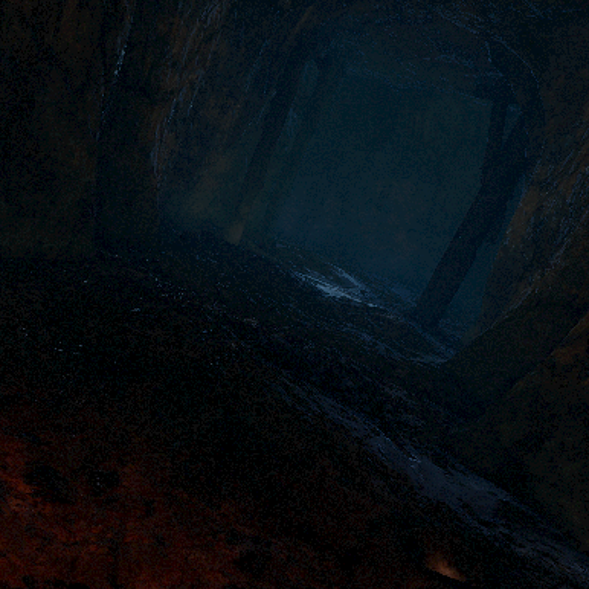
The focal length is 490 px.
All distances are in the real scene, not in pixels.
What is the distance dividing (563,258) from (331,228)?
9.49 m

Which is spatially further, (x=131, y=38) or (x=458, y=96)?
(x=458, y=96)

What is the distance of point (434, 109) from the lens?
1331 cm

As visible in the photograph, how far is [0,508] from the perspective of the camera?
5.37 ft

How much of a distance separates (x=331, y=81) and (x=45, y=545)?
12.7 m

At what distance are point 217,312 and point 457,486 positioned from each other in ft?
8.30

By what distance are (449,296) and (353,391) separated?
5.55 m

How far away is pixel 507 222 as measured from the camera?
45.6 ft

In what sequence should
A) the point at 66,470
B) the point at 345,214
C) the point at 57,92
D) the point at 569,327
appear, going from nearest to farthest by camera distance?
the point at 66,470, the point at 57,92, the point at 569,327, the point at 345,214

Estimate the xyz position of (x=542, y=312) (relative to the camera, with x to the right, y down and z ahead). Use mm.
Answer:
(2521, 219, 5431)

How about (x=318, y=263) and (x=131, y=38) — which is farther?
(x=318, y=263)

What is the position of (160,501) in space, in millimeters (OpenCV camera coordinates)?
(-632, 978, 2151)

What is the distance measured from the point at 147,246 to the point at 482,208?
6.00 meters

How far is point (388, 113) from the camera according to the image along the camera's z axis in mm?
14075

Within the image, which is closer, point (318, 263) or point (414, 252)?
point (318, 263)

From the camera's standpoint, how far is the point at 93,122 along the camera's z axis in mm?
4639

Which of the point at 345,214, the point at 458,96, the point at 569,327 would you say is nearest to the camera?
the point at 569,327

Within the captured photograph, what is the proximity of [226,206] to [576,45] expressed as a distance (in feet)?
21.7

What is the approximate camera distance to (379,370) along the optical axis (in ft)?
18.1

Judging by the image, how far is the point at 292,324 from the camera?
5.86m

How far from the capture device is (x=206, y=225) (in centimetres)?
1048

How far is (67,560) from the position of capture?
5.23 ft

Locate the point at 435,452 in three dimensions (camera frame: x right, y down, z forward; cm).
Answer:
(115, 133, 410)
